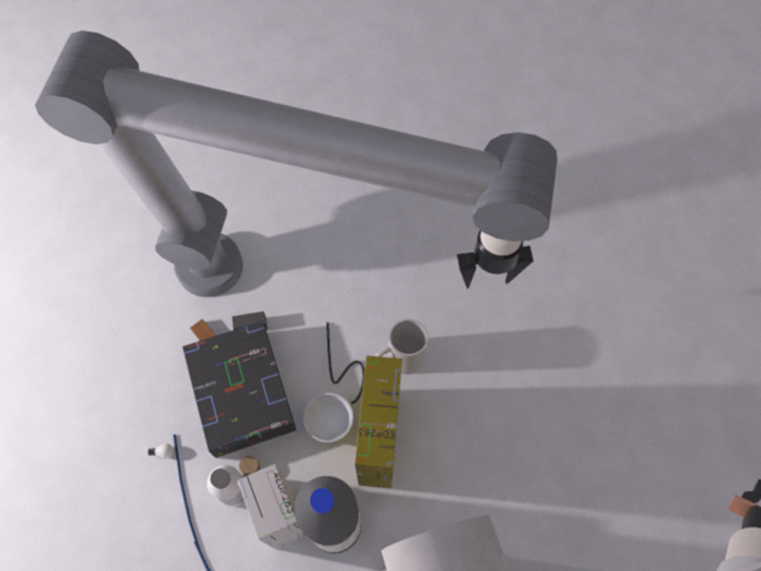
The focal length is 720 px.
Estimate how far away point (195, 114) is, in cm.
90.8
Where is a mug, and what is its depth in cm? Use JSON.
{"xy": [407, 343], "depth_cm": 134.5}
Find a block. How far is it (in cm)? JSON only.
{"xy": [202, 330], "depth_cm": 134.1}
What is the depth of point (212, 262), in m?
1.33
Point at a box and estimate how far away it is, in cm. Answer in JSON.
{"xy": [378, 422], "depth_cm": 108.7}
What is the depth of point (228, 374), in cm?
126.2
